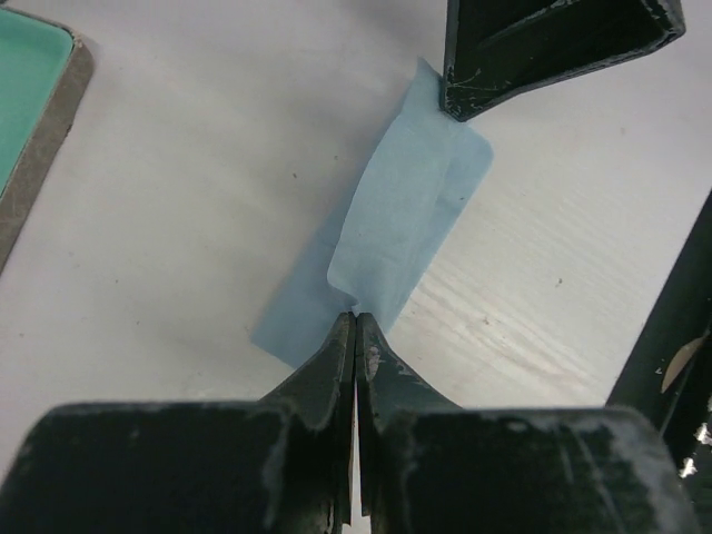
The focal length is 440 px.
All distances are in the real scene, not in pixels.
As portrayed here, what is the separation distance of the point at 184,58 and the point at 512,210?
0.168 m

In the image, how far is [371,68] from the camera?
0.207 m

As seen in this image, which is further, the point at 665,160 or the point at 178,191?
the point at 665,160

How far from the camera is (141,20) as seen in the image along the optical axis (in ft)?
0.661

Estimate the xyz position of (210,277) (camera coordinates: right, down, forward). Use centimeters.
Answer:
(-6.5, 0.5, 18.6)

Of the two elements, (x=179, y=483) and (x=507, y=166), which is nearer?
(x=179, y=483)

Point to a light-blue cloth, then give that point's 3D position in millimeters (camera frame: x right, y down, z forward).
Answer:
(407, 213), at (18, -21, 173)

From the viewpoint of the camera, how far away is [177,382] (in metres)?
0.178

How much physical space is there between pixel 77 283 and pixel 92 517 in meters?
0.183

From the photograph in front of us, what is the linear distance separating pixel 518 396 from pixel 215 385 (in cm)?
13.0

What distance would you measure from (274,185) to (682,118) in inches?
8.13

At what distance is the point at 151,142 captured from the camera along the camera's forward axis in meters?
0.193

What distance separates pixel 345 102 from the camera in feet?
0.666

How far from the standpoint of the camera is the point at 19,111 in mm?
188

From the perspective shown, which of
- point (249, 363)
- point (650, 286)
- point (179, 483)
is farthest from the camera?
point (650, 286)

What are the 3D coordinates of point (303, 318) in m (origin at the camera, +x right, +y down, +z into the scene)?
(-0.025, 0.023, 0.186)

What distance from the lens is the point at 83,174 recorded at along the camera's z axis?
188mm

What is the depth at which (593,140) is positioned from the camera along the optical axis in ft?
0.692
